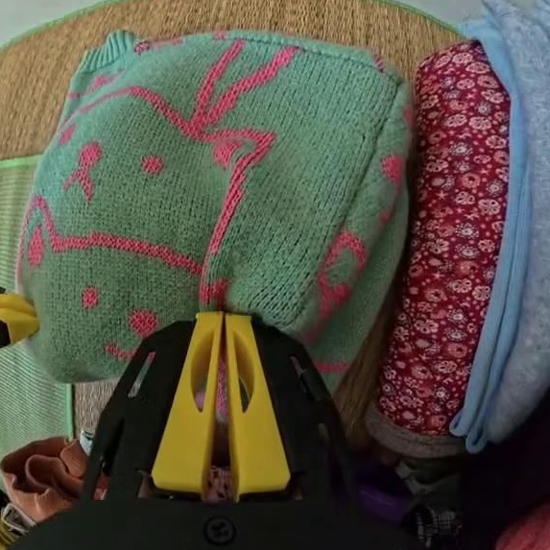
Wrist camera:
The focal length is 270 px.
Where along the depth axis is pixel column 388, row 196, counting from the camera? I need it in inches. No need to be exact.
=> 5 inches
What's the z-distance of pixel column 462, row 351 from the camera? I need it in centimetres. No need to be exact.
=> 13 centimetres
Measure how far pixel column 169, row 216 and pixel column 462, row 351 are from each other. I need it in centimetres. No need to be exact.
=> 17 centimetres
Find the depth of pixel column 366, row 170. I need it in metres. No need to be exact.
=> 0.12 metres
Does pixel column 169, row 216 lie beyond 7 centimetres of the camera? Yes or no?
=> yes
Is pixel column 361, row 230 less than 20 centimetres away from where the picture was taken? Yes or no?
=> yes
